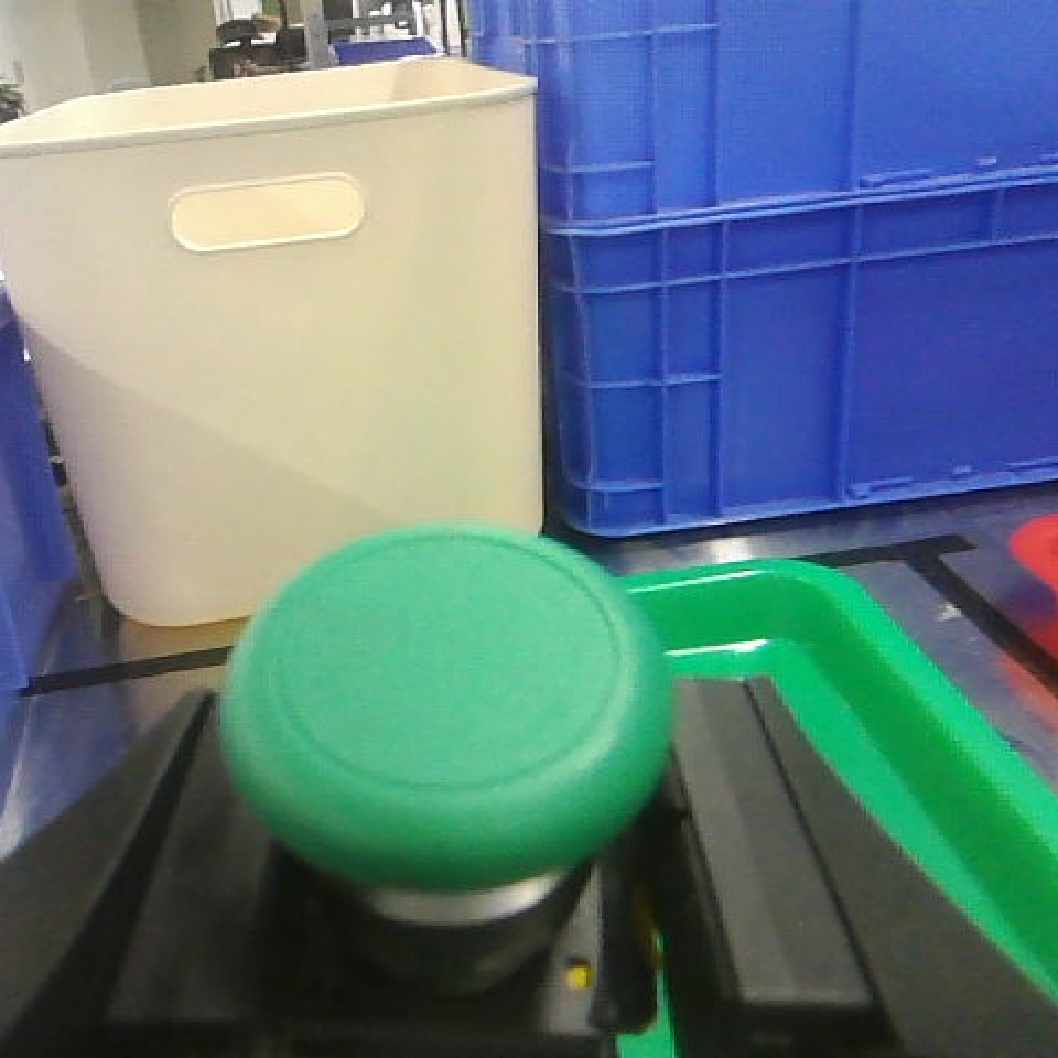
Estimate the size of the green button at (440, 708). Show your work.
Real size ≈ 3.5 cm
Edge pixels: (221, 708), (671, 708)
Size in the image = 671 - 221 = 450 px
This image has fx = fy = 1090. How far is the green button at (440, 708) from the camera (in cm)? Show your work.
Distance = focal length × real size / size in the image = 1090 × 3.5 / 450 = 8.5 cm
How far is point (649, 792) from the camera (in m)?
0.083
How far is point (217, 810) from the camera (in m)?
0.096
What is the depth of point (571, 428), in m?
0.556
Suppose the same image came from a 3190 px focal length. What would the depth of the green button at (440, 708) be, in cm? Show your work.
Distance = focal length × real size / size in the image = 3190 × 3.5 / 450 = 24.8 cm
